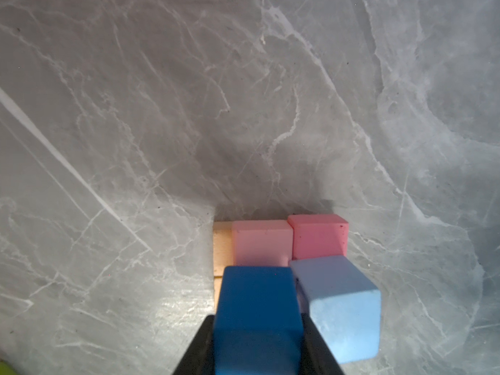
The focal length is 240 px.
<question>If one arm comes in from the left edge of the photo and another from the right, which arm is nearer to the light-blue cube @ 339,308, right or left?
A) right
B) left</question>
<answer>A</answer>
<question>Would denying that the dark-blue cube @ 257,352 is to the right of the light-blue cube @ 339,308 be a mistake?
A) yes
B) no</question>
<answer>B</answer>
